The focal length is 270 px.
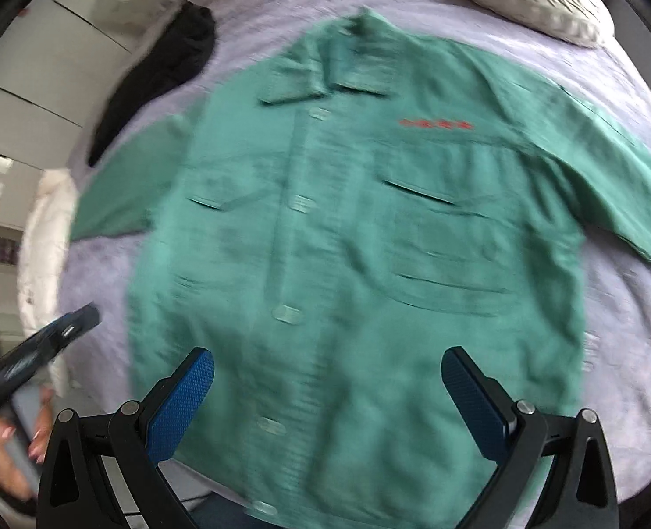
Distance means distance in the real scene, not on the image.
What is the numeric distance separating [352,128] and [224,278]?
0.689 feet

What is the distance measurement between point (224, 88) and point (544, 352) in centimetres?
53.1

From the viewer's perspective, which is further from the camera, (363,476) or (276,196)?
(276,196)

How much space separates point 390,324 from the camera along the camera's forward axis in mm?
206

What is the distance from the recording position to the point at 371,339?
204 millimetres

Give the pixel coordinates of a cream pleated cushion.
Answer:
[531, 5]

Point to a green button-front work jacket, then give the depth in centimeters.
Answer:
(359, 253), 24.4 centimeters

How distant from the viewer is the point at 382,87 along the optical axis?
0.253 metres

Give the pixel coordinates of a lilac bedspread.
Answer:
(632, 350)

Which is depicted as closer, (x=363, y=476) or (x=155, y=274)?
(x=363, y=476)

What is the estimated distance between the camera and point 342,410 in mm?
197

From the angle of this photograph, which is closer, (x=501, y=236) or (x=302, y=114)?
(x=501, y=236)

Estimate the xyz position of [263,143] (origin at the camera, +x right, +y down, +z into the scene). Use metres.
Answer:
(-0.074, -0.145, 0.295)

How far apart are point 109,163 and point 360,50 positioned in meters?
0.566

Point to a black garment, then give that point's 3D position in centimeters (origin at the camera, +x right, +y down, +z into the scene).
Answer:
(157, 76), at (-36.5, -41.4, 39.4)

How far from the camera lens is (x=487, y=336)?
19.1 centimetres

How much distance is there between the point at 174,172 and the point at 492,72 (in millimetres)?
452

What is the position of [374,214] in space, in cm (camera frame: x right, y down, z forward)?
(4.5, -4.7, 24.8)

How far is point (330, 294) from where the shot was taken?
0.235 m

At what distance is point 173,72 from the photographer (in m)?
0.396

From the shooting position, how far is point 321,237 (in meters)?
0.260
